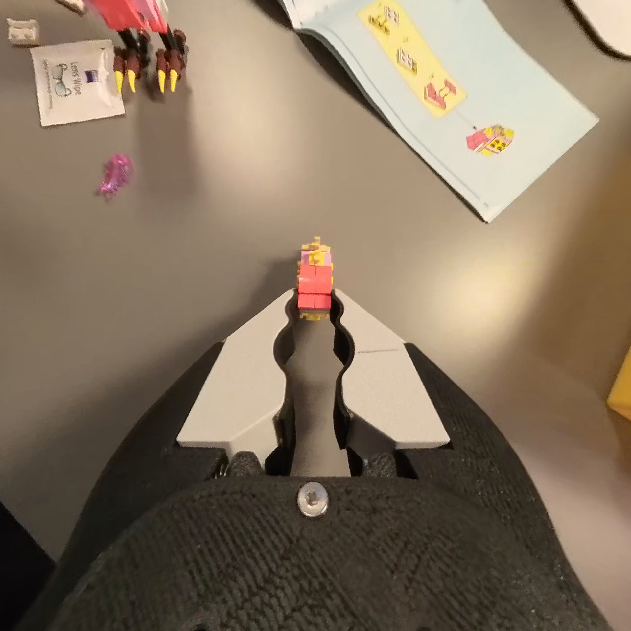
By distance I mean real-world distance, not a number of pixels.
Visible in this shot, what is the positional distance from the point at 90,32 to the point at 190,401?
0.267m

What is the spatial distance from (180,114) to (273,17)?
10.2cm

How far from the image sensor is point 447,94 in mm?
188

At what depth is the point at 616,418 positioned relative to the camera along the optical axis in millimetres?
161

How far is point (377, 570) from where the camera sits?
0.137ft

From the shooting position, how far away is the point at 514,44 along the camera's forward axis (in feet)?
0.654

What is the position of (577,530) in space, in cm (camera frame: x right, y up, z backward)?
(14.8, -12.2, -15.0)

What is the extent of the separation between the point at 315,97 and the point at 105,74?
0.137m

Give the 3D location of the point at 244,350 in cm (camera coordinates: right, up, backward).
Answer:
(-2.5, -1.2, -9.2)

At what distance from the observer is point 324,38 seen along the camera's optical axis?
6.93 inches

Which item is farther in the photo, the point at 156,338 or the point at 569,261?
the point at 569,261

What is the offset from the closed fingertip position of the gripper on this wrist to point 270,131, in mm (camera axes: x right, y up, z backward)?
(-29, 109, -24)

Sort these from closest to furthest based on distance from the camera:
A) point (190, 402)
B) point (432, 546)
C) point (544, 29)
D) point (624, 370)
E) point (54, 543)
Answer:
point (432, 546), point (190, 402), point (54, 543), point (624, 370), point (544, 29)

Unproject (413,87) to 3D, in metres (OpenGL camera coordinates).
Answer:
(0.069, 0.160, -0.185)

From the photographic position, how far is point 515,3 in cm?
20.6

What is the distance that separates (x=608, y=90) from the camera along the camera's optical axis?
199mm

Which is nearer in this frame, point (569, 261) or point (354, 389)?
point (354, 389)

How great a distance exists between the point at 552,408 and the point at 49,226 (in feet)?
1.054

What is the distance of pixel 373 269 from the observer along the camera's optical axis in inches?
6.57

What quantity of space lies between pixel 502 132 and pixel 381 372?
0.694ft

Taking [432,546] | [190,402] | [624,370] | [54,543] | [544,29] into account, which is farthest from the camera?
[544,29]

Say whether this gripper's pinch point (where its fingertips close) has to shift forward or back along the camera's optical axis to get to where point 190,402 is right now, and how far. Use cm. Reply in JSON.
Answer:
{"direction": "back", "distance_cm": 8.0}

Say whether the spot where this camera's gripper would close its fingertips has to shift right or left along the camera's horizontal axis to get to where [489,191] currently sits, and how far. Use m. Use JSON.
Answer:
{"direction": "right", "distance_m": 0.118}

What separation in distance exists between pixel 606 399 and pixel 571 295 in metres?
0.067

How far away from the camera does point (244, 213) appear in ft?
0.548

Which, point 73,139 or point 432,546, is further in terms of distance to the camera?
point 73,139

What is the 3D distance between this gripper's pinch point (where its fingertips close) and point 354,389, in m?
0.084
